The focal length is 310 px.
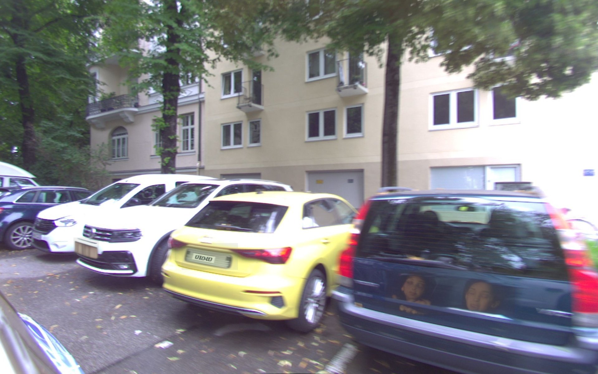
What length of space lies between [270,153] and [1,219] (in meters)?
10.7

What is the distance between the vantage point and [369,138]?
13.2 metres

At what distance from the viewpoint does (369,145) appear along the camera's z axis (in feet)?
43.3

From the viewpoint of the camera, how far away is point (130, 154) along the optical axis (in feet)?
72.7

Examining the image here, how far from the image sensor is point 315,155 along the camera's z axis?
47.5ft

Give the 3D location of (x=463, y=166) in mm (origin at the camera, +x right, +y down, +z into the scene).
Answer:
(6210, -680, 11405)

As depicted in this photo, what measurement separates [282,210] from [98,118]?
989 inches

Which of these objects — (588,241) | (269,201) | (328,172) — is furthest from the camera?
(328,172)

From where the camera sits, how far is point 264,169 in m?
15.9

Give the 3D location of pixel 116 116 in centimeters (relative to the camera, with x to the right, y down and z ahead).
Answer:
(-1299, -489, 2263)

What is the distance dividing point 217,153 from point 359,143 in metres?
8.36

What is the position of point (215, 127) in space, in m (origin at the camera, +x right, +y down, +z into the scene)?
(-4.49, -3.22, 17.77)

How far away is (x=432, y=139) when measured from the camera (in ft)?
39.2

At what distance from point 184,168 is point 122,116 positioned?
6.94m

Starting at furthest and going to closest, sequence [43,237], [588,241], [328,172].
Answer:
[328,172]
[43,237]
[588,241]

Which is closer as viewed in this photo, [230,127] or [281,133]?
[281,133]

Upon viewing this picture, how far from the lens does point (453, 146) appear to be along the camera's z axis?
1156 centimetres

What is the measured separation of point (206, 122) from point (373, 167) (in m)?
10.3

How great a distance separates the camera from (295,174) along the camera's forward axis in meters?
15.0

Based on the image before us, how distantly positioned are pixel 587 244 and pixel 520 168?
10.8 metres

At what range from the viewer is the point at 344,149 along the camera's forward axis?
13.7 m

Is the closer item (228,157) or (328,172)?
(328,172)
